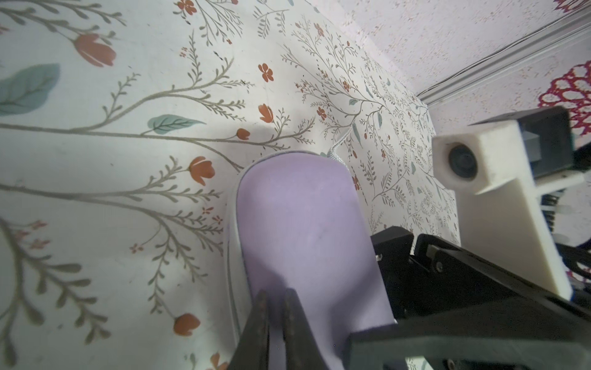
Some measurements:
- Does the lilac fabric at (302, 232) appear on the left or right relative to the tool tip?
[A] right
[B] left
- [A] right
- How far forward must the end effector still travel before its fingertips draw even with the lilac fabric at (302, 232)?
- 1.8 centimetres
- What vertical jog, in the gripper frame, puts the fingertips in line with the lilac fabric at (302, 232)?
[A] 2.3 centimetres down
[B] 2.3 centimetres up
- [B] 2.3 centimetres up
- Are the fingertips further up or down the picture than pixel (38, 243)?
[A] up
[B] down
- [B] down
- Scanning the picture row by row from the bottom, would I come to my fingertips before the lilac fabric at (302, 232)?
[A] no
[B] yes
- [B] yes
